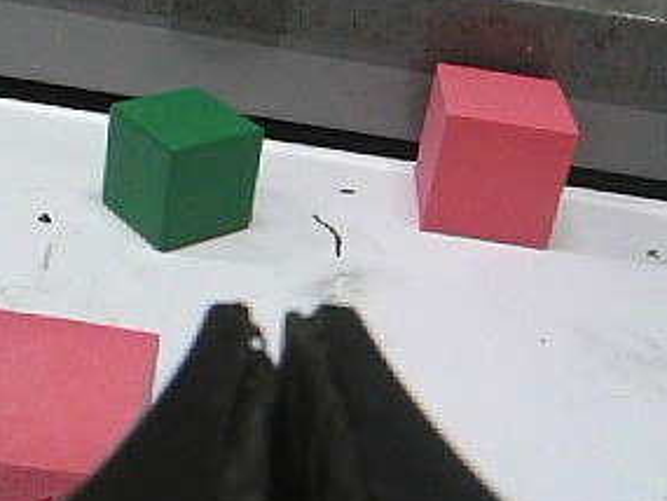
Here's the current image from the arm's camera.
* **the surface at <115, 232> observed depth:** 487 mm
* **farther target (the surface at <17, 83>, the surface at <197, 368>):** The surface at <17, 83>
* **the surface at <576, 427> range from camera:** 429 mm
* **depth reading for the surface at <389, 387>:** 104 mm
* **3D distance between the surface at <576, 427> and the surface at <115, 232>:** 202 mm
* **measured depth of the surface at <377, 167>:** 582 mm
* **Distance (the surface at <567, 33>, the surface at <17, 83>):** 280 mm
